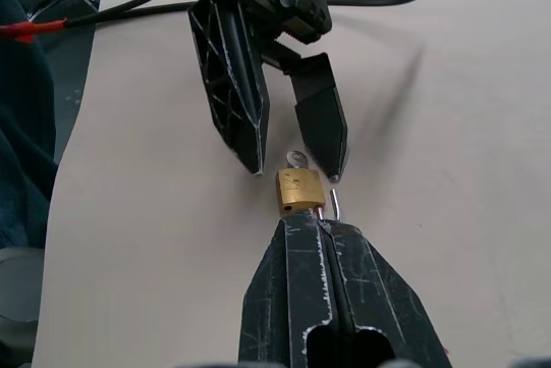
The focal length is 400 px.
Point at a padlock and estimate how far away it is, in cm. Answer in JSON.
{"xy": [300, 190], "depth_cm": 20.5}
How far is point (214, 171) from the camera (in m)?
0.21
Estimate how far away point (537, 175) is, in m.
0.21
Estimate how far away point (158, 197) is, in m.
0.20
